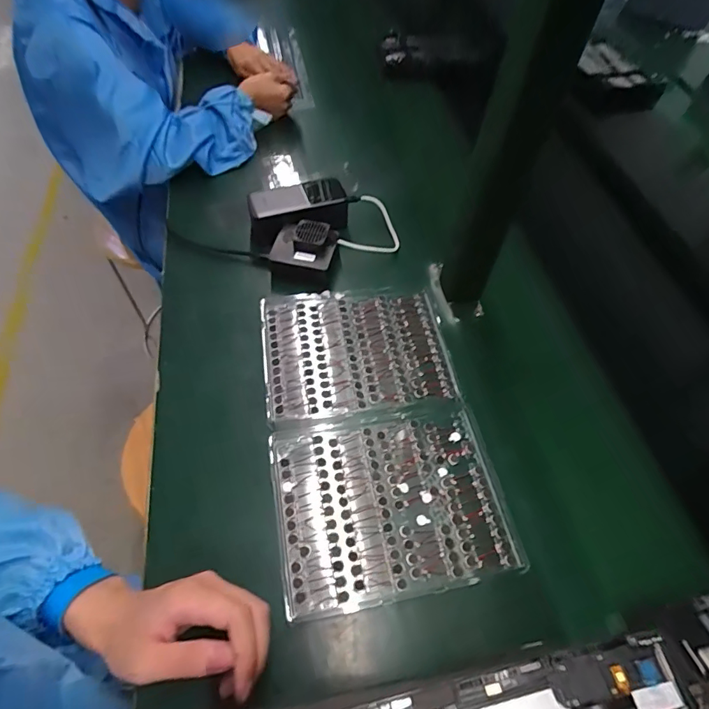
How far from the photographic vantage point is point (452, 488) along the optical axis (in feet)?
1.423

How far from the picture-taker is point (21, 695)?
0.249 meters

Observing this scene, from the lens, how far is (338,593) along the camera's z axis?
1.241ft

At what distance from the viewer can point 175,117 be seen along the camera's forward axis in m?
0.650

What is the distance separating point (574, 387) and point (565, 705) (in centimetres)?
42.6

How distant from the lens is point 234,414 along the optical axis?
1.652 ft

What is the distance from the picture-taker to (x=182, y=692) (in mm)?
343

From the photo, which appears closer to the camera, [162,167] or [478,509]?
[478,509]

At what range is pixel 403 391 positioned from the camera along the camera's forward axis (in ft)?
1.611

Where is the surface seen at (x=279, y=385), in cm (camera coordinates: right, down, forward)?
(-8.2, 3.4, 49.0)

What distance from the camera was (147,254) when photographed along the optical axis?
91.6 centimetres

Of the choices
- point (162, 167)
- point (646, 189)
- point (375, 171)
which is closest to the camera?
point (162, 167)

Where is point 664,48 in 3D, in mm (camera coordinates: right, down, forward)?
(777, -768, 1125)

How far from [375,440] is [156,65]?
2.380ft

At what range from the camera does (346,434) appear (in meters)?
0.459

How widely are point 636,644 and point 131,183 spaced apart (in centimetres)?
77.2

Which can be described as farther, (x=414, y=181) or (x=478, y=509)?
(x=414, y=181)

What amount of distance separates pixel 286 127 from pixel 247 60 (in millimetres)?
147

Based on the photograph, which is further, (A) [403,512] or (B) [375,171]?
(B) [375,171]

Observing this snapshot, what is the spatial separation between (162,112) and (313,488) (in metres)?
0.563

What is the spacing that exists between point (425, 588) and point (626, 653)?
0.174m

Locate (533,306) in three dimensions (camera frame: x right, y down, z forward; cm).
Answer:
(22.2, -6.0, 55.6)

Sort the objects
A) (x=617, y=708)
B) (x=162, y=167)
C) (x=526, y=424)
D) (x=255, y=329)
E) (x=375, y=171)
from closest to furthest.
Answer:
(x=617, y=708) < (x=255, y=329) < (x=526, y=424) < (x=162, y=167) < (x=375, y=171)
